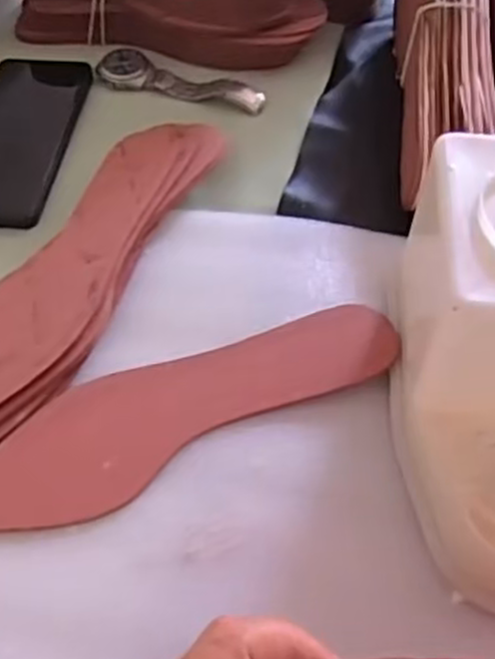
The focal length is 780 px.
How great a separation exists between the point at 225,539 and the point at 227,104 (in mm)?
340

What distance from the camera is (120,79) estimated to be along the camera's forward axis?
59.6cm

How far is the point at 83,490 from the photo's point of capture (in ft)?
1.288

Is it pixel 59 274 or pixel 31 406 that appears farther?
pixel 59 274

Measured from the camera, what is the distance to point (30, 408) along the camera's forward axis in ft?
1.387

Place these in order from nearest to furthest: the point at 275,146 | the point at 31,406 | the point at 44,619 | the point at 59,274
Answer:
the point at 44,619, the point at 31,406, the point at 59,274, the point at 275,146

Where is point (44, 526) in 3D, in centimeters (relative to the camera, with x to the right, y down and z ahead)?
(-9.9, 9.6, 38.2)

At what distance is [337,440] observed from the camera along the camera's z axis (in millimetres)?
401

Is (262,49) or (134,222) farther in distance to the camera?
(262,49)

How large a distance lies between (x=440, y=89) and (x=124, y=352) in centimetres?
25.9

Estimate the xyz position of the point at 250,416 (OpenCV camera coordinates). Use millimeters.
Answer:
(2, 46, 414)

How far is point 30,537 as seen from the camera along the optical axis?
37.9cm

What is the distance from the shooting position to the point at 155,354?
0.440 meters

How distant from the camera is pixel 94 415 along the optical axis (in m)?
0.416

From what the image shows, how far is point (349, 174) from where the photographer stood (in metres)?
0.531

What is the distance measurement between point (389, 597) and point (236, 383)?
0.134 meters

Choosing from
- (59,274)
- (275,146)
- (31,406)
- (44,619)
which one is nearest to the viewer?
(44,619)

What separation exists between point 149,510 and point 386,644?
12.5 centimetres

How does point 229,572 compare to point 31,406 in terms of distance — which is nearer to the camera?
point 229,572

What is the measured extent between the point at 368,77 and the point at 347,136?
0.224 ft

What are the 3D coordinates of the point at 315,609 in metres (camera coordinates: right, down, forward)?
(0.030, 0.124, 0.350)

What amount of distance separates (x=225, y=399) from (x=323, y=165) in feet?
0.655

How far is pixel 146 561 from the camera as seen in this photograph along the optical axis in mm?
367
